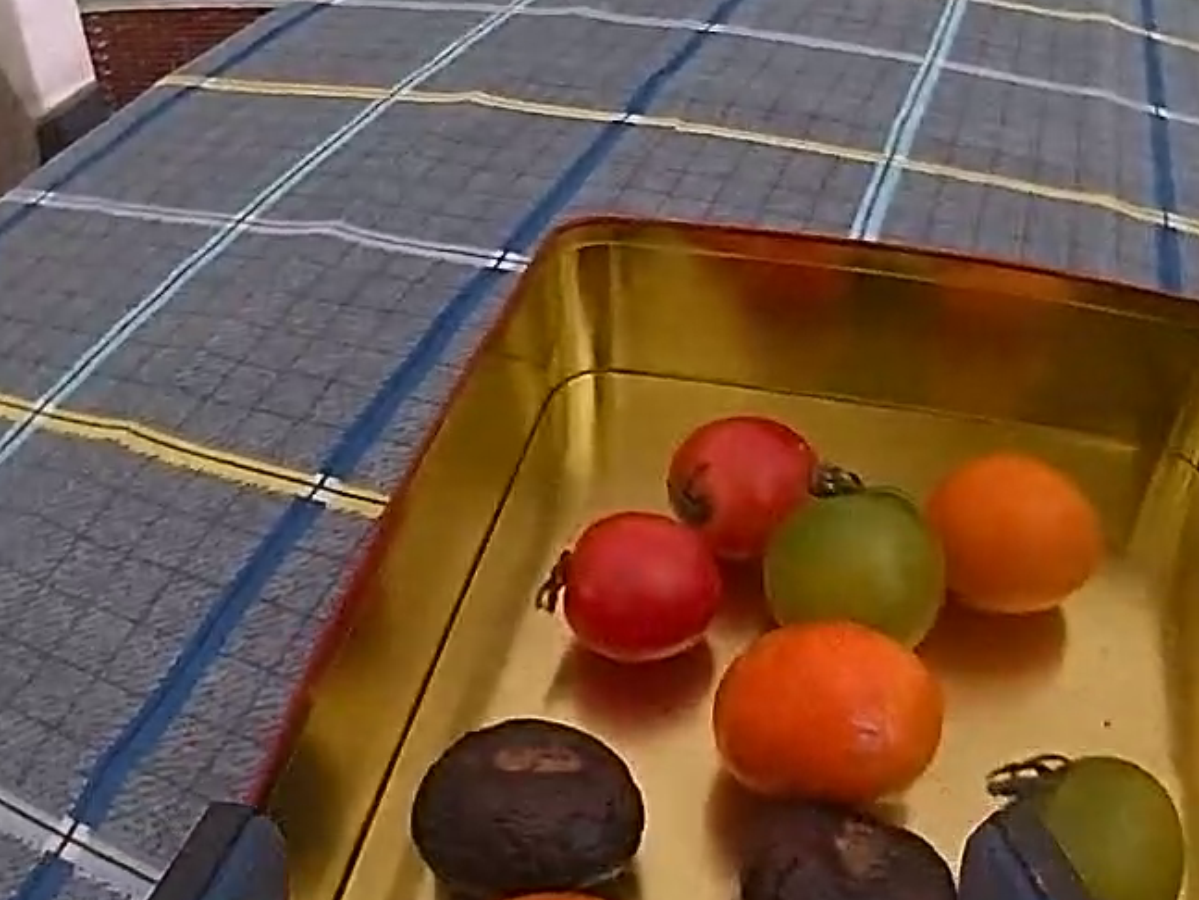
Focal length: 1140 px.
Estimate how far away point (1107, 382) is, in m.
0.27
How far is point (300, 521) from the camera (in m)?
0.27
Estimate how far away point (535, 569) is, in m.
0.26
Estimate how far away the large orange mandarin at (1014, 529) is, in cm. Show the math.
Real size: about 3.5 cm
Edge pixels: (989, 454), (1043, 610)
Apparent size = sqrt((1043 - 989)^2 + (610 - 454)^2) = 165 px
Distance from the camera = focal length * real size / apparent size = 1140 * 3.5 / 165 = 24.2 cm
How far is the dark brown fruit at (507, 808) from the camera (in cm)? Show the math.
Real size: about 3.9 cm
Edge pixels: (411, 819), (639, 793)
Apparent size = sqrt((639 - 411)^2 + (819 - 793)^2) = 229 px
Distance from the camera = focal length * real size / apparent size = 1140 * 3.9 / 229 = 19.4 cm
